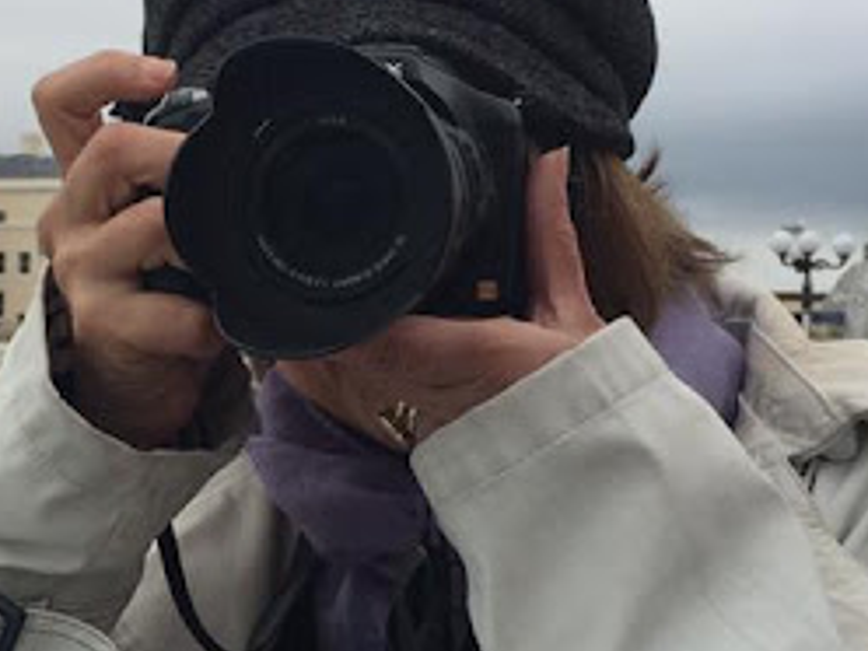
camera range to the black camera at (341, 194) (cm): 121
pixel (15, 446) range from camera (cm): 132
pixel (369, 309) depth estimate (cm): 118
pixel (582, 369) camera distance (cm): 119
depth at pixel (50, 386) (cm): 132
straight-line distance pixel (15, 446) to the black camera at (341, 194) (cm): 22
